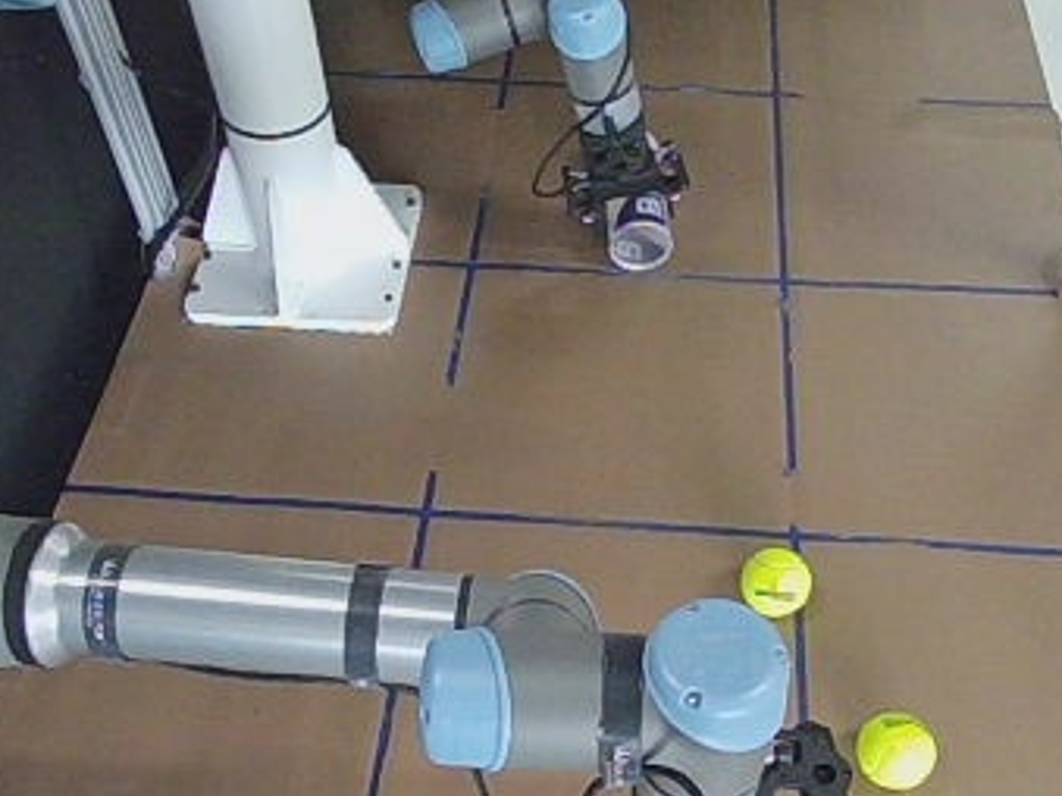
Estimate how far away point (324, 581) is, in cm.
73.1
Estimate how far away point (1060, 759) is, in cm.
108.8
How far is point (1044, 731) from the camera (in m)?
1.11
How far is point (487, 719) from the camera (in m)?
0.60
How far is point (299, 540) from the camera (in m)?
1.23
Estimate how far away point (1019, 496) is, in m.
1.27
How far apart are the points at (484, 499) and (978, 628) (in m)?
0.53
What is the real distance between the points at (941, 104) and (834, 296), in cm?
45.5
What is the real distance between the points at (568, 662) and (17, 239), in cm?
100.7
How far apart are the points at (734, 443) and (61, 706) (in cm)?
75.5
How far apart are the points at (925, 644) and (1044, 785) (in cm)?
17.4
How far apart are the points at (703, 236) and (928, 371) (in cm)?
34.9
